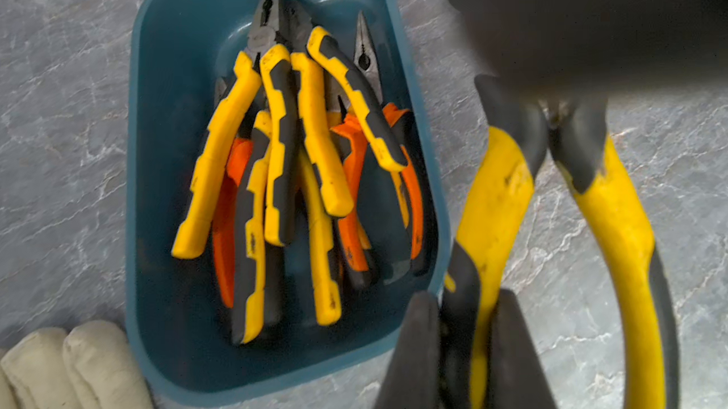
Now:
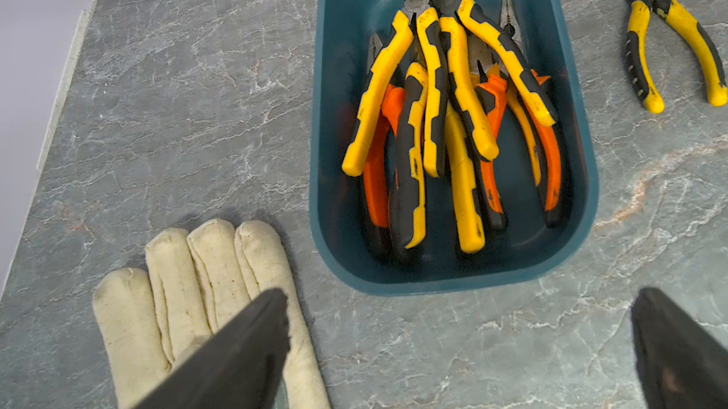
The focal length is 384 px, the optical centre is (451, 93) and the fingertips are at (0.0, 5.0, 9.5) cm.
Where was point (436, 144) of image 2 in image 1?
[280, 210]
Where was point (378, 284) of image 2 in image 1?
[219, 392]
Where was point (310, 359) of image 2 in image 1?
out of view
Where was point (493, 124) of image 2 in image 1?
[351, 170]
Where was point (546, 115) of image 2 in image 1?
[390, 162]
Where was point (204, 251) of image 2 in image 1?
[25, 374]
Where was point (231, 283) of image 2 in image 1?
[62, 407]
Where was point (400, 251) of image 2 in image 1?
[239, 346]
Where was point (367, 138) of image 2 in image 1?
[205, 211]
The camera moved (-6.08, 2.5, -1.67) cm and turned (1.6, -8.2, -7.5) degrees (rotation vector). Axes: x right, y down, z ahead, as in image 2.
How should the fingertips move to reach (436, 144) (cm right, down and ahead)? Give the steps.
Same point in image 1: (280, 210)
Lens distortion: small
Corrected for the turn = (280, 210) rotated by (-1.6, 8.2, 7.5) degrees = (328, 196)
Shift in x = 328 − 436 = -108 px
Pixels from centre = 328 − 451 = -123 px
Depth = (focal length × move right − pixels from centre × move ahead) / shift = (384 × (-6.08) − (-123) × (-1.67)) / (-108) = (-2334.72 − 205.41) / (-108) = -2540.13 / (-108) = 23.5 cm
Right of the camera ≈ -0.9 cm
Down from the camera ≈ 2.9 cm
Offset = (right, down, depth) − fingertips = (-0.9, 2.9, 23.5) − (0.0, 5.0, 9.5) = (-0.9, -2.1, 14.0) cm
Between the fingers? no
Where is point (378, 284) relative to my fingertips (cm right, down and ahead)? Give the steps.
Same point in image 1: (219, 392)
Lens distortion: small
Corrected for the turn = (219, 392) rotated by (-1.6, 8.2, 7.5) degrees = (250, 357)
Shift in x = 250 − 378 = -128 px
Pixels from centre = 250 − 451 = -201 px
Depth = (focal length × move right − pixels from centre × move ahead) / shift = (384 × (-6.08) − (-201) × (-1.67)) / (-128) = (-2334.72 − 335.67) / (-128) = -2670.39 / (-128) = 20.9 cm
Right of the camera ≈ -4.0 cm
Down from the camera ≈ 9.8 cm
Offset = (right, down, depth) − fingertips = (-4.0, 9.8, 20.9) − (0.0, 5.0, 9.5) = (-4.0, 4.8, 11.4) cm
Between the fingers? no
